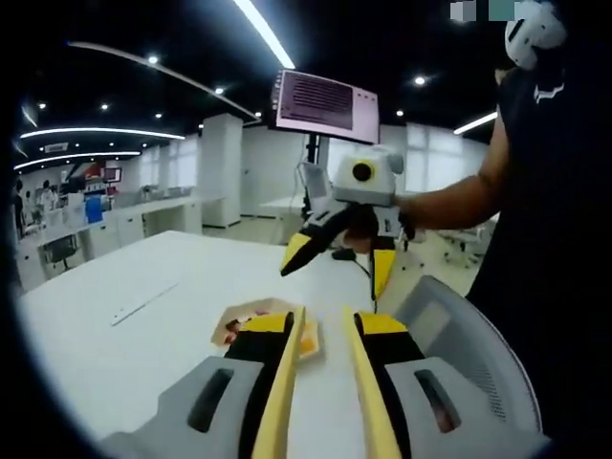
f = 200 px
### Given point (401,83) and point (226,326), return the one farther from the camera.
Point (401,83).

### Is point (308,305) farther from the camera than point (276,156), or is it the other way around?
Point (276,156).

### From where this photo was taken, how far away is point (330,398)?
About 22.3 centimeters.

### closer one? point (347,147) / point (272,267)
Point (272,267).

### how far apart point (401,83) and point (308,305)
About 374.9 centimeters.

